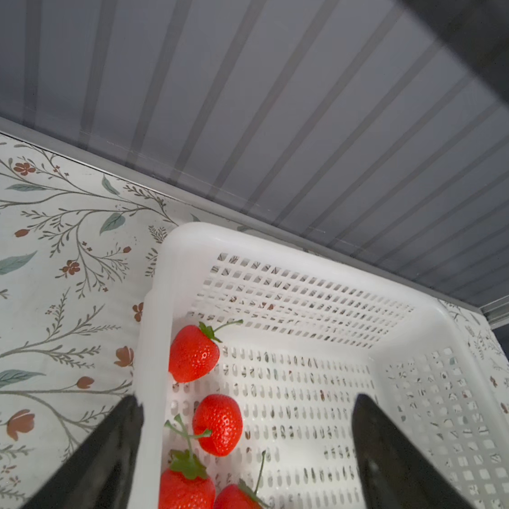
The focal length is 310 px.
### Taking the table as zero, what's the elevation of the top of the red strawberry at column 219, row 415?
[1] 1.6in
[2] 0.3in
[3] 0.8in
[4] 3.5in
[1] 1.6in

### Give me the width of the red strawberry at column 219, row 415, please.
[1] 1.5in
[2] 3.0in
[1] 1.5in

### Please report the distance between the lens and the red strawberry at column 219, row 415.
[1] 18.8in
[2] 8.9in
[2] 8.9in

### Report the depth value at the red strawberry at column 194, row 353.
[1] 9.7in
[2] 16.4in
[1] 9.7in

